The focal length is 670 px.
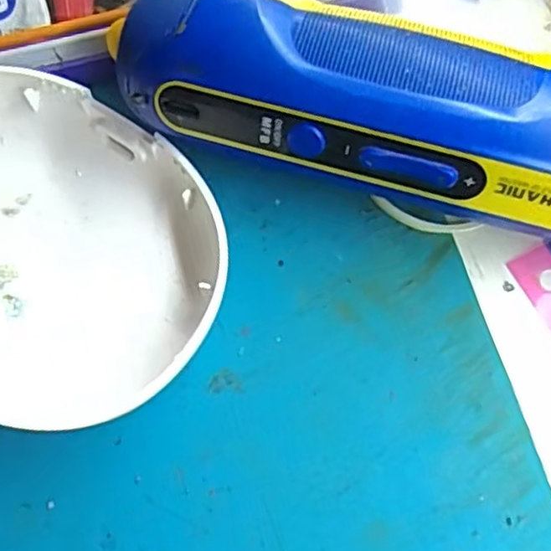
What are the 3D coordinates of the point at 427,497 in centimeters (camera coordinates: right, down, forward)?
(2.9, 4.1, 13.0)

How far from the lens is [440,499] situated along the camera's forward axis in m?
0.130

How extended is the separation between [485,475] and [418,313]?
0.109ft

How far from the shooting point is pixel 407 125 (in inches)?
4.64

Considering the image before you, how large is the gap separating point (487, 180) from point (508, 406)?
0.046 metres

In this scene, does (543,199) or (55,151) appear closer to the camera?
(543,199)

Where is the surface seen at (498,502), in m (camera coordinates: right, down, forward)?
(0.042, 0.042, 0.130)

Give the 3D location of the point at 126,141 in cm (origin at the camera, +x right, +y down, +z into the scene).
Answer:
(-3.3, -3.0, 14.6)

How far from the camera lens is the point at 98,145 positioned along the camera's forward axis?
152 mm

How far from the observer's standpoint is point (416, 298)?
143 millimetres

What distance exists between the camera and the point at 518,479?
0.429ft

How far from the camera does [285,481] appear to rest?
0.132 metres

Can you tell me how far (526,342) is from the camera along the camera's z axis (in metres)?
0.142

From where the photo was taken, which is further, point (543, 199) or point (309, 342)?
point (309, 342)

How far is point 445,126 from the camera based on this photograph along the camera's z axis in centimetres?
11.7

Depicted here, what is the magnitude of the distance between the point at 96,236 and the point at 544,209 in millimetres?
93

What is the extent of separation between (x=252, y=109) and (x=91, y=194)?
0.047m

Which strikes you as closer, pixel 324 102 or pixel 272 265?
pixel 324 102

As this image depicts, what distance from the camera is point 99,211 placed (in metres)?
0.149

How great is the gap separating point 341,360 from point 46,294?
0.064 m

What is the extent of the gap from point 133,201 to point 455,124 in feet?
0.235
